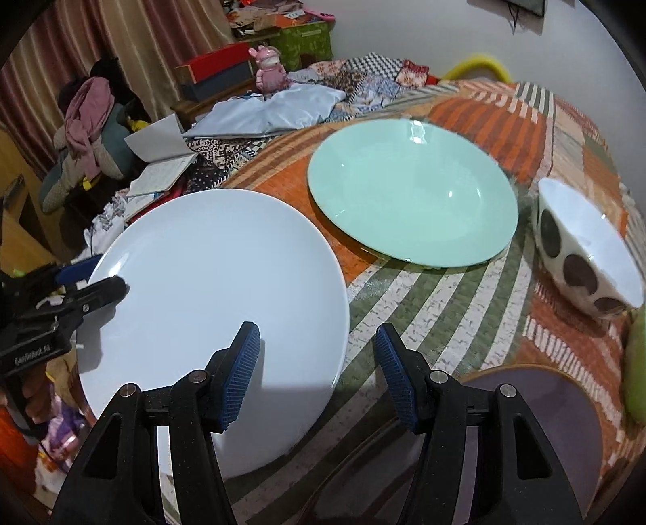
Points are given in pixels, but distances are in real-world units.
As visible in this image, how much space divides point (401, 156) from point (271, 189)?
0.412ft

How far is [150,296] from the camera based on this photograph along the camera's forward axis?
150 mm

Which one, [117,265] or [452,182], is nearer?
[117,265]

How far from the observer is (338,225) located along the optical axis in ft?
0.517

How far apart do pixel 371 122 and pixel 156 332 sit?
269mm

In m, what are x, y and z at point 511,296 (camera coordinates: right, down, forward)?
(0.127, 0.018, 0.124)

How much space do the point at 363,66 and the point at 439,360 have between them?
0.990m

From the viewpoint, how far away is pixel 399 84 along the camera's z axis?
66.4 cm

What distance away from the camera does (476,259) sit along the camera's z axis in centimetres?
13.6

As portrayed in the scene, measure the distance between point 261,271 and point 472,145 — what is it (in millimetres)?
238

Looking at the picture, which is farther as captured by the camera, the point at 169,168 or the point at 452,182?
the point at 169,168

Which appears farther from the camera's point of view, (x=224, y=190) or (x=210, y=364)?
(x=224, y=190)

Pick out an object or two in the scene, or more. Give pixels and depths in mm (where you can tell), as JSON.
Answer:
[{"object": "green bowl", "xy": [636, 364]}, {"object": "dark purple plate", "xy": [541, 420]}, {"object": "pink figurine", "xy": [269, 69], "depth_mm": 688}, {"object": "mint green plate", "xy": [412, 194], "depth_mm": 183}, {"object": "large white plate", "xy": [218, 291], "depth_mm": 153}]

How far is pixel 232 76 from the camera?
2.421 ft

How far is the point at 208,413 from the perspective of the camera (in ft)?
0.206

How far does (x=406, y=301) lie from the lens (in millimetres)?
137

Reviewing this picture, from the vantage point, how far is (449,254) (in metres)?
0.143

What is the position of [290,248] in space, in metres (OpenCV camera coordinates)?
(-0.016, -0.012, 0.153)
